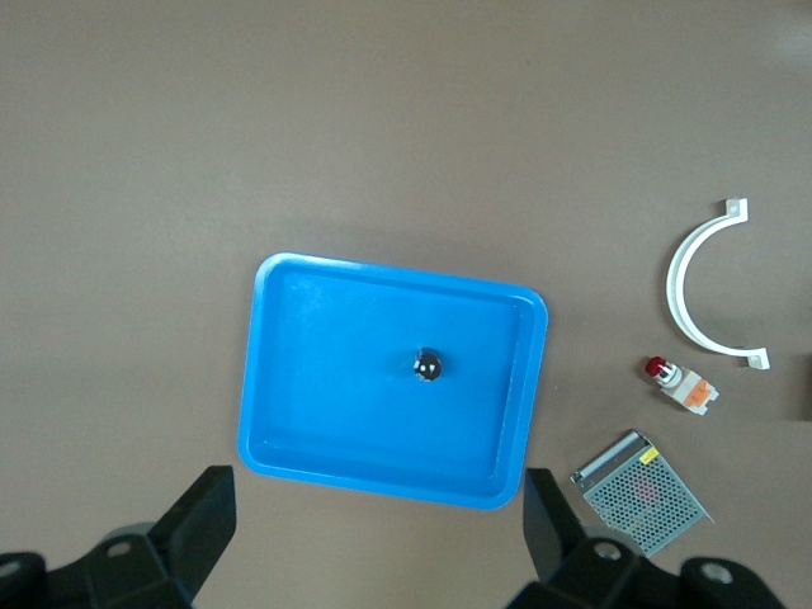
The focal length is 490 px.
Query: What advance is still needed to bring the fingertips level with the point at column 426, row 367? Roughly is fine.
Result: about 15 inches
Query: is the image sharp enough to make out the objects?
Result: Yes, reasonably sharp
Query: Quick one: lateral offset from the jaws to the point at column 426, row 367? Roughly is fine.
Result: right: 1 inch
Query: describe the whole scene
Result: A blue tray with a small, dark shiny object in it sits on a plain grey-brown surface. To the right are a white curved bracket, a push button with a red cap, and a metal box with a perforated cover. Black gripper fingers show at the bottom edge.
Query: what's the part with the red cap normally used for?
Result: Pressing to switch a circuit
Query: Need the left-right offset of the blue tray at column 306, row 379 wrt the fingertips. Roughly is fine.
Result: left: 5 inches
